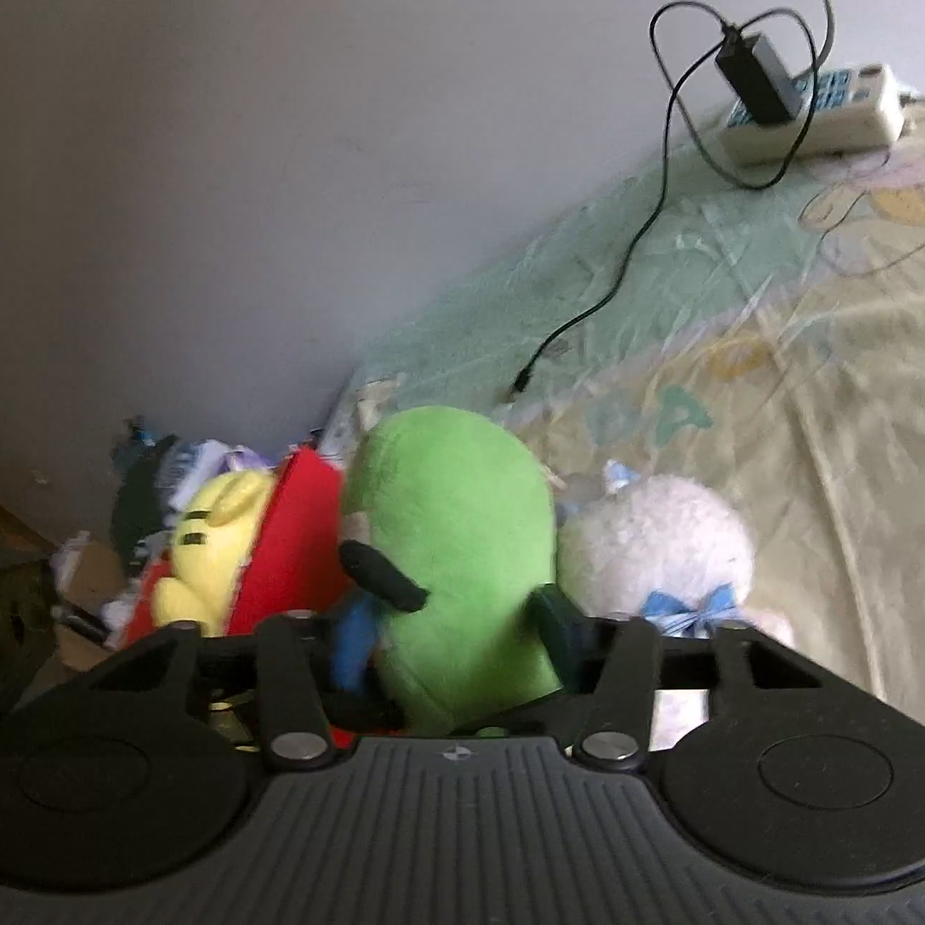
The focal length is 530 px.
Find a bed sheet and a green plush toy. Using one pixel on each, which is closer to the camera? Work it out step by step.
Bed sheet: at (815, 348), depth ≈ 22.0 cm
Green plush toy: at (448, 531), depth ≈ 13.6 cm
Comparison: 13.6 < 22.0
Closer to the camera: green plush toy
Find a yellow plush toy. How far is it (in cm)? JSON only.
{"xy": [215, 534], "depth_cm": 23.0}
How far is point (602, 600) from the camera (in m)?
0.161
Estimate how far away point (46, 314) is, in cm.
80.8
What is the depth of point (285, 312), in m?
0.730
